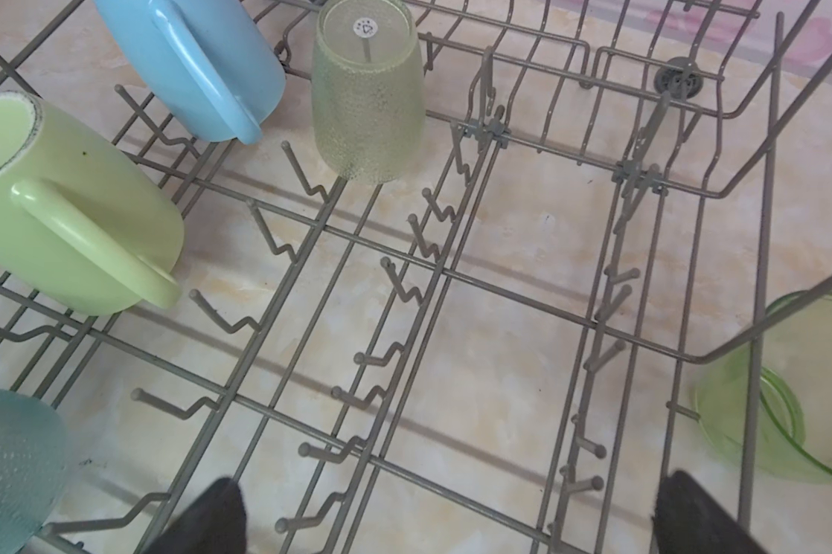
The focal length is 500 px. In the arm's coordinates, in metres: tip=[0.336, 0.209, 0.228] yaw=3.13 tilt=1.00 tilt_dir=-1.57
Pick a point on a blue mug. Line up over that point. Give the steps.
Blue mug: pixel (193, 44)
Going straight down, the gripper lands at: (448, 523)
Error right in the picture ≈ -0.144 m
Error up in the picture ≈ 0.222 m
Picture right, in the arm's axes = (cos(yaw), sin(yaw)) = (cos(3.13), sin(3.13)) = (-1.000, 0.012)
Picture up, in the arm's axes = (-sin(yaw), cos(yaw)) = (-0.012, -1.000)
Move = error right × picture right + error up × picture up = -0.144 × (-1.000, 0.012) + 0.222 × (-0.012, -1.000) = (0.141, -0.224) m
Target = tip + move = (0.336, 0.209) + (0.141, -0.224) = (0.477, -0.015) m
Length of the move = √(0.141² + (-0.224)²) = 0.265 m
Lined up already (within 0.02 m)? 0.265 ≥ 0.02, so no
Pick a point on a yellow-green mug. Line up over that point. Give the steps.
Yellow-green mug: pixel (20, 175)
Going straight down, the gripper lands at: (448, 523)
Error right in the picture ≈ -0.190 m
Error up in the picture ≈ 0.126 m
Picture right, in the arm's axes = (cos(yaw), sin(yaw)) = (cos(3.13), sin(3.13)) = (-1.000, 0.012)
Picture up, in the arm's axes = (-sin(yaw), cos(yaw)) = (-0.012, -1.000)
Move = error right × picture right + error up × picture up = -0.190 × (-1.000, 0.012) + 0.126 × (-0.012, -1.000) = (0.188, -0.128) m
Target = tip + move = (0.336, 0.209) + (0.188, -0.128) = (0.524, 0.081) m
Length of the move = √(0.188² + (-0.128)²) = 0.227 m
Lined up already (within 0.02 m)? 0.227 ≥ 0.02, so no
